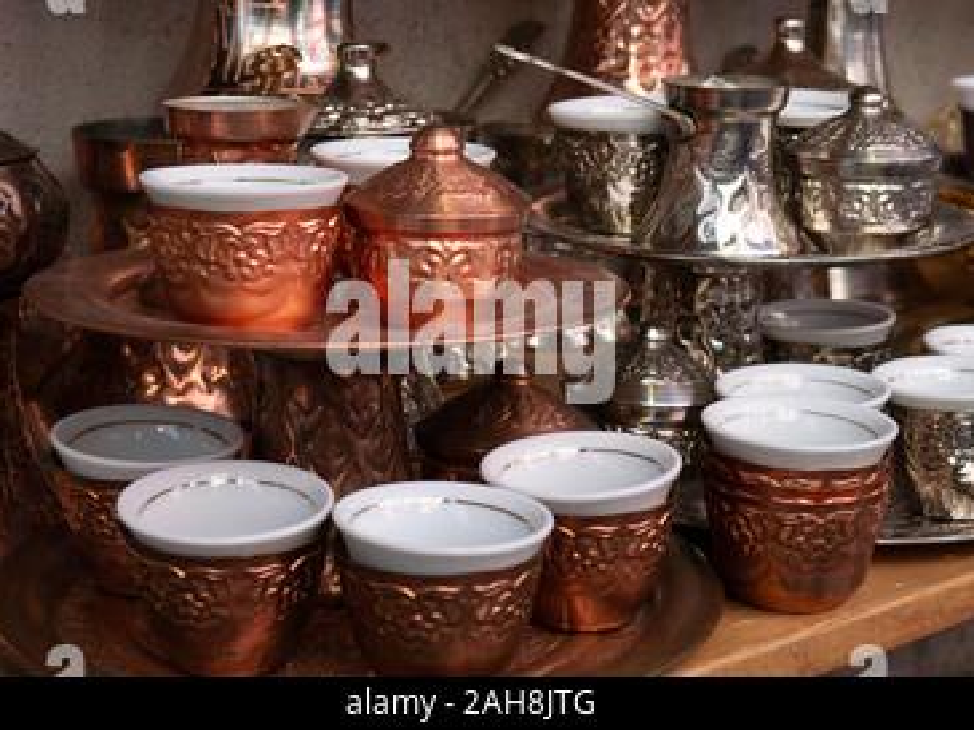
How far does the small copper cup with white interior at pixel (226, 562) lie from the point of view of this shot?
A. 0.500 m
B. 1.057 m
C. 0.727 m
C

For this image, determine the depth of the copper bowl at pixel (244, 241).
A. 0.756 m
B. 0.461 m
A

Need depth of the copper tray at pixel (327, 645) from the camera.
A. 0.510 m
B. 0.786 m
B

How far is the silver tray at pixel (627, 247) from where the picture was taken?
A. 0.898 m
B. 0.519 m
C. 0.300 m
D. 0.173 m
A

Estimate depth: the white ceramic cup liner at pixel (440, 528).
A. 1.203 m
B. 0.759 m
B

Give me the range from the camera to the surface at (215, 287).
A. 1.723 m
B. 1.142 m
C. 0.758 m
C

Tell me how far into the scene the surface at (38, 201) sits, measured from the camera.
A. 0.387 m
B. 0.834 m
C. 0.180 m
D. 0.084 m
B

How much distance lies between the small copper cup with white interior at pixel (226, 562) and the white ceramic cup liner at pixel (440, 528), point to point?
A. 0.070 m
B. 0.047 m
A

